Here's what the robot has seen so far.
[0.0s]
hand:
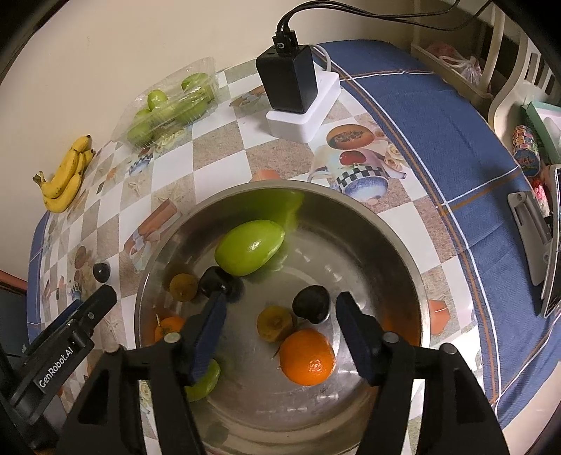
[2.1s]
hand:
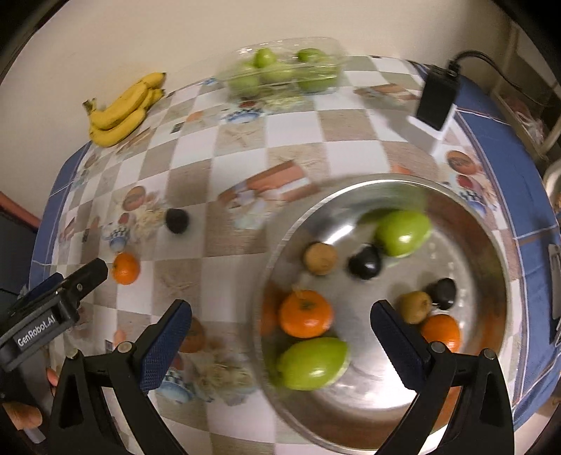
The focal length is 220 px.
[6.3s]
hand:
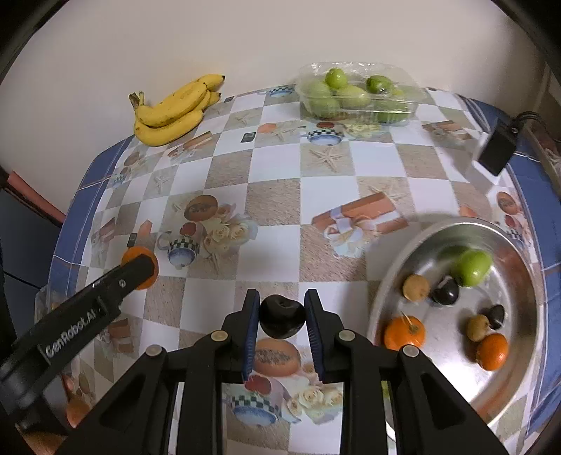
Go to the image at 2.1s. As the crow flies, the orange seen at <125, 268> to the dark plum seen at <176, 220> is 3.2 inches.
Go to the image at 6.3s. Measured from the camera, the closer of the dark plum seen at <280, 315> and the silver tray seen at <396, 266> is the dark plum.
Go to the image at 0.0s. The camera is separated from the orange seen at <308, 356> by 4.5 inches.
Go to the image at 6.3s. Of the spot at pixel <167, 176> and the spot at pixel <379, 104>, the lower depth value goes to the spot at pixel <379, 104>.
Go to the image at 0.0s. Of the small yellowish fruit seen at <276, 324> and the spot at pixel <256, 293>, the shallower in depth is the small yellowish fruit seen at <276, 324>.
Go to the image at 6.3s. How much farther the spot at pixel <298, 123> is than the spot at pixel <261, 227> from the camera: 2.1 inches.
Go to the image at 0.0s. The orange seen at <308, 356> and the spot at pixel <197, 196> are 7.3 inches apart.
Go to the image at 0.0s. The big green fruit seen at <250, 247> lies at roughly 6.0 inches from the camera.
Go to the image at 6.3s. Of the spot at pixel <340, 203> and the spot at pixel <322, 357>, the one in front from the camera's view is the spot at pixel <322, 357>.
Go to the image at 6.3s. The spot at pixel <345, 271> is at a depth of 7.7 inches.
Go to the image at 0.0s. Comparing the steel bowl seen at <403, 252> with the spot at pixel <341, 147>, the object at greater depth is the spot at pixel <341, 147>.
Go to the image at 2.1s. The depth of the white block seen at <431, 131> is 6.7 inches.
